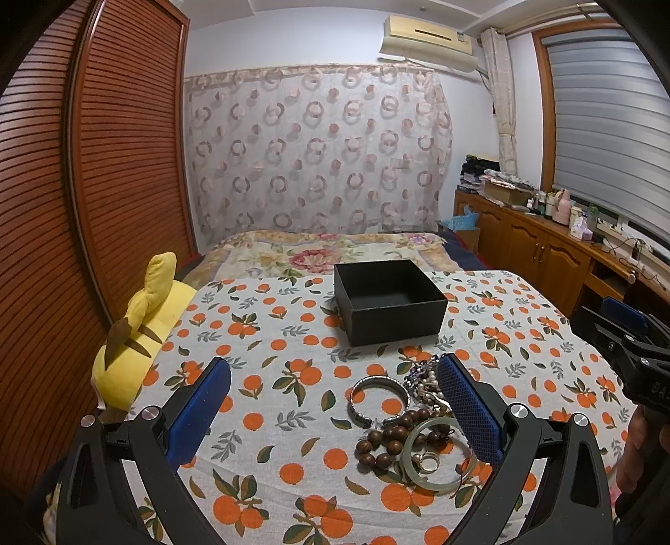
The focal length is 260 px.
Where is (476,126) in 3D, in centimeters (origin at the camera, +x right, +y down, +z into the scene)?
(134.0, -150.6, 182.0)

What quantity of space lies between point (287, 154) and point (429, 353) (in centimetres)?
204.3

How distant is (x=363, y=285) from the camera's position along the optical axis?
16.22 inches

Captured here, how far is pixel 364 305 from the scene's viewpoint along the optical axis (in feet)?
1.30

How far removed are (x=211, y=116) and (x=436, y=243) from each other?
2029 millimetres

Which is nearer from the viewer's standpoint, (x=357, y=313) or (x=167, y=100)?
(x=357, y=313)

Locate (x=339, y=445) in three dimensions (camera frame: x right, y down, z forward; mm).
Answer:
(4, 143, 200)

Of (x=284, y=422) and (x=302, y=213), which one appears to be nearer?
(x=284, y=422)

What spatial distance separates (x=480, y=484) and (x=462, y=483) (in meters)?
0.02

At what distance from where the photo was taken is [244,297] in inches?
16.44

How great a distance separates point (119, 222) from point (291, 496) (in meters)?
0.92

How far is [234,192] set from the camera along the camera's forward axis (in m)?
1.99

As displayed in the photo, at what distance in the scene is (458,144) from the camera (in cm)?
192.9

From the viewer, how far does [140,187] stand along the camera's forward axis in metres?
0.73

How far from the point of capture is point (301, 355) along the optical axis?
303 mm

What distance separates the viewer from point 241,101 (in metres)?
1.62

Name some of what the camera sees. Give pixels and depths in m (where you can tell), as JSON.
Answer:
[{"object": "open black box", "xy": [390, 300]}, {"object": "silver bangle", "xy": [379, 398]}, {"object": "pale green jade bangle", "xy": [440, 457]}, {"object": "yellow plush toy", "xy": [138, 336], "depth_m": 0.430}, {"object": "floral blanket", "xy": [327, 252], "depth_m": 1.334}, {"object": "slatted wardrobe", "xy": [84, 210]}]

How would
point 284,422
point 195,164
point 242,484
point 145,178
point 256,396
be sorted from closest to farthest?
1. point 242,484
2. point 284,422
3. point 256,396
4. point 145,178
5. point 195,164
